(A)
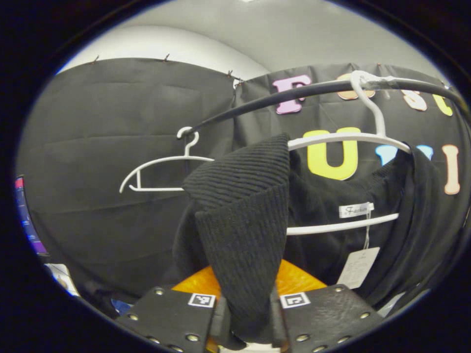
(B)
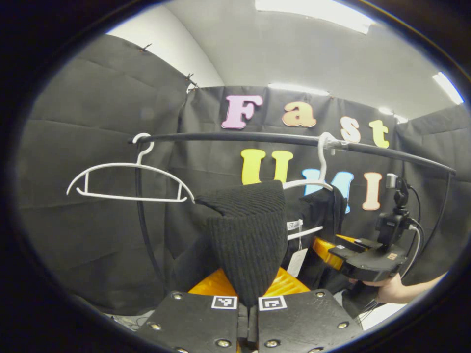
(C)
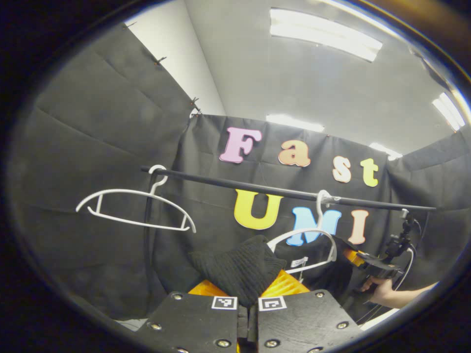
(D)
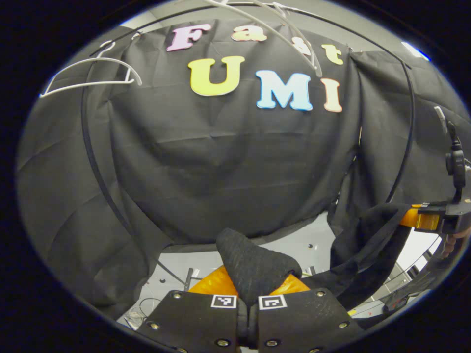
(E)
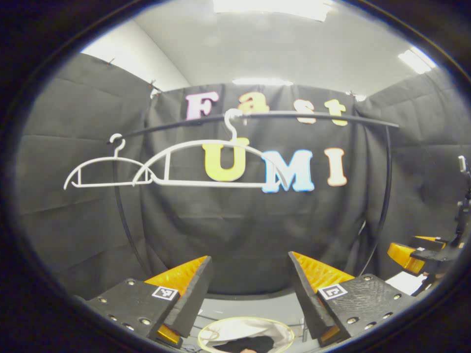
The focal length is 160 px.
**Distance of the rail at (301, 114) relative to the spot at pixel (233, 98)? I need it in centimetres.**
101.8

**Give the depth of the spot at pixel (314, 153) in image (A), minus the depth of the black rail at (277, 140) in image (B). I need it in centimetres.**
49.6

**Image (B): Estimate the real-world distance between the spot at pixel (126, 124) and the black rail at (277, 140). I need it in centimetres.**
93.2

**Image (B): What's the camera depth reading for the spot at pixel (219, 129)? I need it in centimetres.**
112.5

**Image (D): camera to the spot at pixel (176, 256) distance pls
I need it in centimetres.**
122.1

